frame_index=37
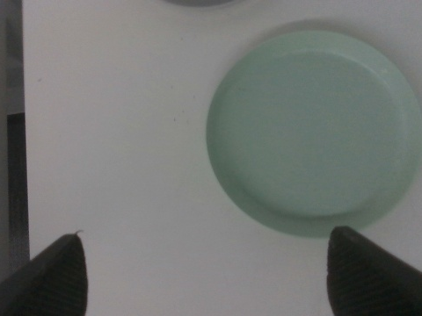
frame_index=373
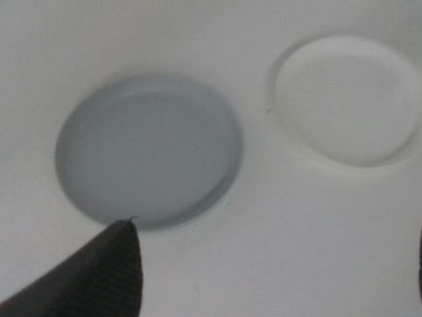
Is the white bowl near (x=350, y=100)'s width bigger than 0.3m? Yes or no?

no

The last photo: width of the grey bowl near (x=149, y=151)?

roughly 0.20m

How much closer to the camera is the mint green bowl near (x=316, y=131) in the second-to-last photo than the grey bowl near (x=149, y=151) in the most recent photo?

0.13m

